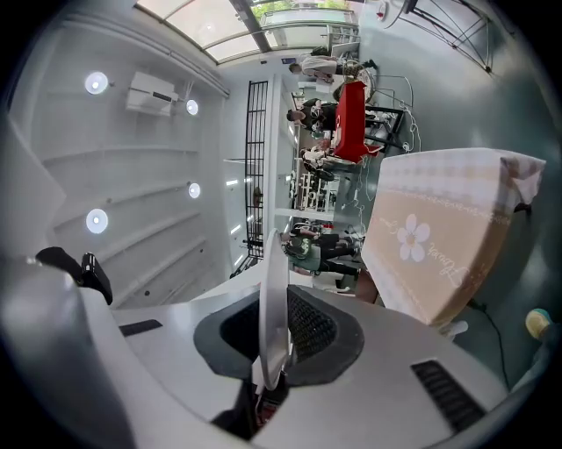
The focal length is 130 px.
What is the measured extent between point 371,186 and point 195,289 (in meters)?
8.064

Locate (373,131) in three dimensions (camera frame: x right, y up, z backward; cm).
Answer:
(158.8, 155.1, -176.5)

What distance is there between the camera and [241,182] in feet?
21.579

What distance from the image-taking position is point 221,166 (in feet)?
17.639

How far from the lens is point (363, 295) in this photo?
1.040 metres

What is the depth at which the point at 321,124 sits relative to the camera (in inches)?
67.02

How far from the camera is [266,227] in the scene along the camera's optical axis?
5676 mm

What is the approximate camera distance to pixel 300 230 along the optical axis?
2.879m

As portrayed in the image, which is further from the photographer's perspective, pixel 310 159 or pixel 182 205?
pixel 182 205

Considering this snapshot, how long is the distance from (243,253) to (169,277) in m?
4.051

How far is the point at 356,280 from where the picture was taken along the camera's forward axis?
205.9cm

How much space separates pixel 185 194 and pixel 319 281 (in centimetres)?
601.8

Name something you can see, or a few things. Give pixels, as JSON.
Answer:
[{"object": "plate", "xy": [276, 311]}]

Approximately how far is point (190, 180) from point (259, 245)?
4.357 meters

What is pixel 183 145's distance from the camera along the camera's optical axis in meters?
4.178

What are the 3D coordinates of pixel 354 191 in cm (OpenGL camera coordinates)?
(172.3, 68.1, -289.8)

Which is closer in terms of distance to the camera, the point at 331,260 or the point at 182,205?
the point at 331,260

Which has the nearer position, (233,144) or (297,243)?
(297,243)
